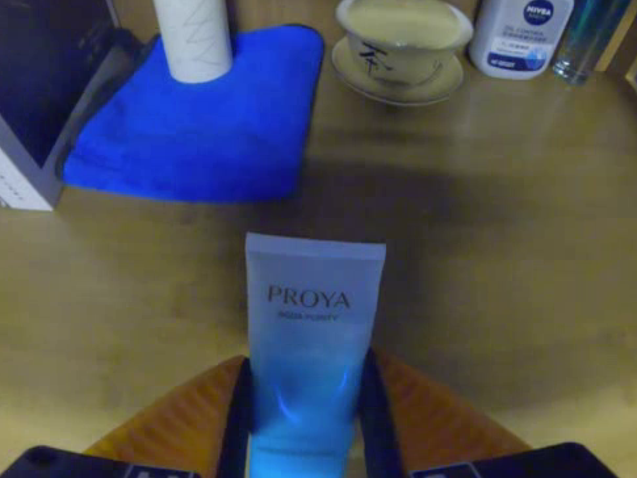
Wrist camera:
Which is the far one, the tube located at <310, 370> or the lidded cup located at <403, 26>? The lidded cup, by depth.
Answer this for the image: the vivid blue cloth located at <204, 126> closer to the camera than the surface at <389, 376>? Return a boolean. false
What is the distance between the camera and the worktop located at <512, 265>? Somewhere near 19.5 cm.
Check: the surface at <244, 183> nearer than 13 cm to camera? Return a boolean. false
